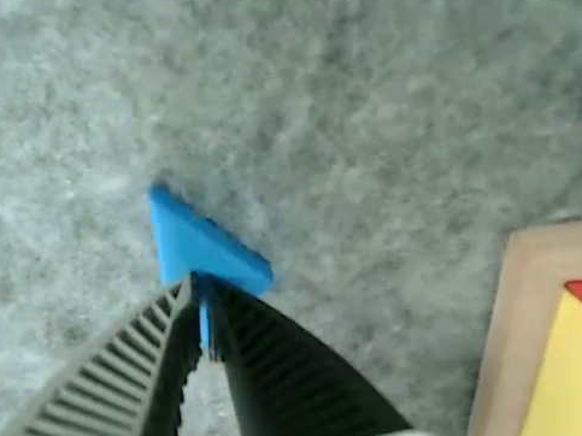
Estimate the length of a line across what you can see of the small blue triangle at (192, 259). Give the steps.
Physical size ≈ 1.5 cm
Edge pixels: (177, 280), (218, 225)
Size in the image = √((218 - 177)² + (280 - 225)²) = 69 px
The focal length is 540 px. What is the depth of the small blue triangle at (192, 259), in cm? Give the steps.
Depth = focal length × physical size / size in the image = 540 × 1.5 / 69 = 11.7 cm
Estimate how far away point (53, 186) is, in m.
0.107
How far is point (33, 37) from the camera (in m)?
0.091
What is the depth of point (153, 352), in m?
0.097
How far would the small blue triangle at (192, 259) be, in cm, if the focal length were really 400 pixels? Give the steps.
Depth = focal length × physical size / size in the image = 400 × 1.5 / 69 = 8.7 cm
